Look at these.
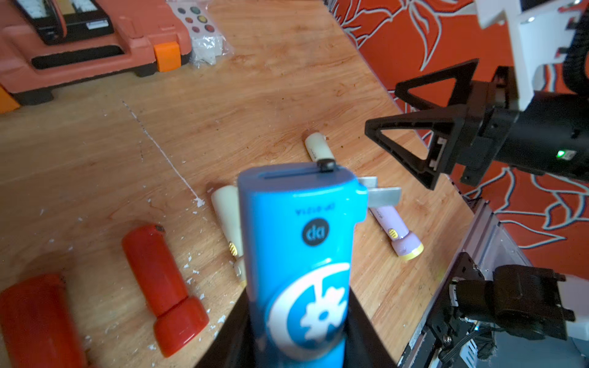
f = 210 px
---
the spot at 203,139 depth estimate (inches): 12
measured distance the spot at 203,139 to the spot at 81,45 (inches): 6
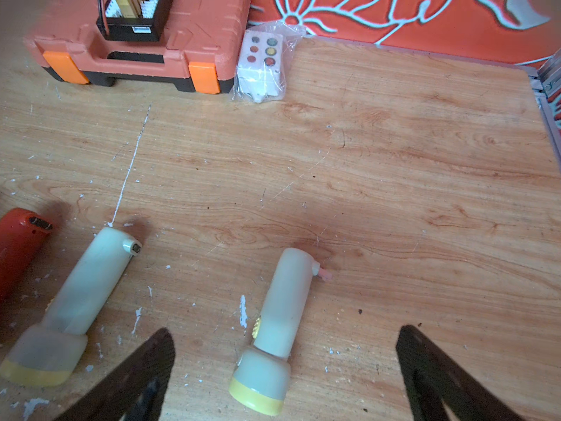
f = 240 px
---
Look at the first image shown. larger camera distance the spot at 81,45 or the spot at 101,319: spot at 81,45
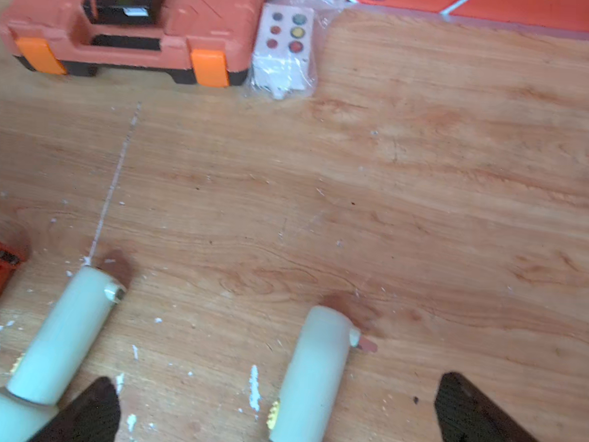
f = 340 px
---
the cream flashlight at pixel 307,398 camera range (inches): 9
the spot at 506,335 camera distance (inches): 11
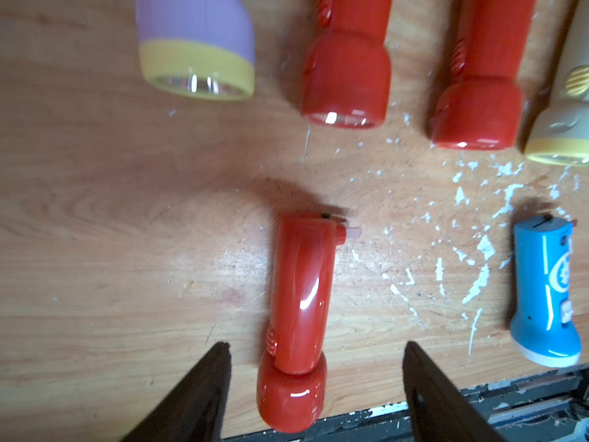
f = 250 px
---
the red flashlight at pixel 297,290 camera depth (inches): 5
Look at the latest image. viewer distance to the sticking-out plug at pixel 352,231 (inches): 7
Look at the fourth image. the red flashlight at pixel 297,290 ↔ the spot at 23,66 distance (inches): 6
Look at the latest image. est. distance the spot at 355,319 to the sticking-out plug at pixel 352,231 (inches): 3
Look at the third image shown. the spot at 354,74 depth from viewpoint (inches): 15
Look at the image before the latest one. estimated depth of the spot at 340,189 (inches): 13
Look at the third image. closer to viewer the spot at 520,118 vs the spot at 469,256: spot at 469,256
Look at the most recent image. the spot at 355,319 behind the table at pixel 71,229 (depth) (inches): 2
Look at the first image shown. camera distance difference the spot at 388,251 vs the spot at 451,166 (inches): 8
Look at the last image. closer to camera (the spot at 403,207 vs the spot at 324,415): spot at 403,207
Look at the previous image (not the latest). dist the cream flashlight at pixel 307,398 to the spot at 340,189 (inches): 7
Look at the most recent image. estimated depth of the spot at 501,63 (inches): 5
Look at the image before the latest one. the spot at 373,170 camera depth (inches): 13
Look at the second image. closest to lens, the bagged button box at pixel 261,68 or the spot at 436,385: spot at 436,385
